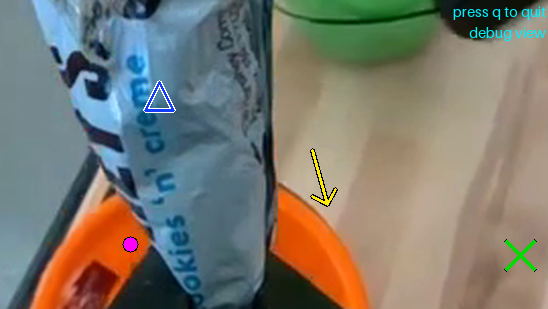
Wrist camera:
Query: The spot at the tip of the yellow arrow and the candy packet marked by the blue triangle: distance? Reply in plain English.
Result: Estimated: 40.5cm.
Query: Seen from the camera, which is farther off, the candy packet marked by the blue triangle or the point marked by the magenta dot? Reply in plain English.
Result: It's the point marked by the magenta dot.
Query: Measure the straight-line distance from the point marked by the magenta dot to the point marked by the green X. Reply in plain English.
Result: That's roughly 24.8cm.
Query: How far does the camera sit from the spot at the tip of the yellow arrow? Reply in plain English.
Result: It's roughly 47.2cm from the lens.
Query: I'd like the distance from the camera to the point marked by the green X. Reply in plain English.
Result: About 44.8cm.
